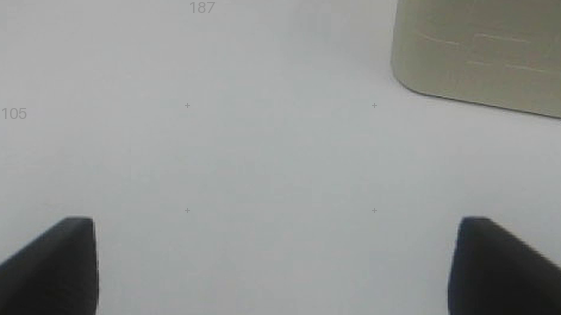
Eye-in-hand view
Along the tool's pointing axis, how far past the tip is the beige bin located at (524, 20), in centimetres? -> 28.1
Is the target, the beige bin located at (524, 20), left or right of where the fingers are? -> right
